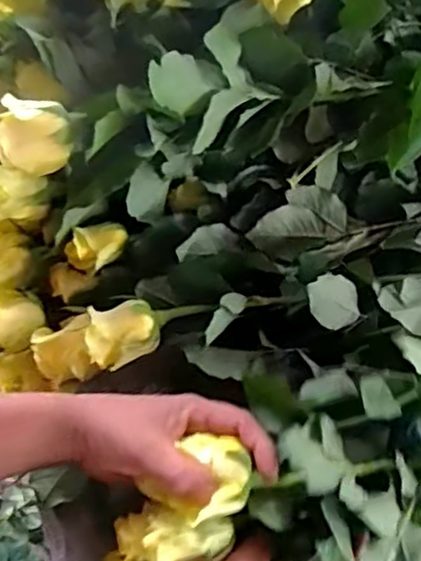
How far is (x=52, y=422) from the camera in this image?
1.330 feet

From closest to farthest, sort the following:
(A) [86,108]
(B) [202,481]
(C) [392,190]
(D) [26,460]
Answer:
(B) [202,481] → (D) [26,460] → (A) [86,108] → (C) [392,190]

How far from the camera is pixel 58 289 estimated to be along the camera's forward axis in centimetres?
49.0

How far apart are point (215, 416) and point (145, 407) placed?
0.043 metres

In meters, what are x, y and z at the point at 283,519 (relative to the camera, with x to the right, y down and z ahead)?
(0.041, 0.134, 0.384)

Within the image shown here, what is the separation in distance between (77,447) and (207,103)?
236mm

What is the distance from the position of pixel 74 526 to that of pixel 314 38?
432 mm

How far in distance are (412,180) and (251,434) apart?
10.20 inches

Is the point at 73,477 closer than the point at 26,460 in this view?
No

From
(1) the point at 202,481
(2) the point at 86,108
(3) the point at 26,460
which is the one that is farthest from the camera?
(2) the point at 86,108

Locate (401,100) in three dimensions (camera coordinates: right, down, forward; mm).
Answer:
(152, -143, 522)

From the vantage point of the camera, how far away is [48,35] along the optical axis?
0.469 m

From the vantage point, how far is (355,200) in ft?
1.780

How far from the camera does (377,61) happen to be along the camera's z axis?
549mm

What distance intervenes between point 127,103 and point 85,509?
308mm

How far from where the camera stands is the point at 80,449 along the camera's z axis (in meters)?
0.407

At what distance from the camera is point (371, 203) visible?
21.41 inches

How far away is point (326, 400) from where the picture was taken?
41.0cm

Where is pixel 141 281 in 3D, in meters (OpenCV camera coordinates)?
(-0.047, 0.000, 0.467)

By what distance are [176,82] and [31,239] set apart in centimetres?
16.7

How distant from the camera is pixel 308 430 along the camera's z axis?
39.2cm

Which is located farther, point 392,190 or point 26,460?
point 392,190

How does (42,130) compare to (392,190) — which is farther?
(392,190)
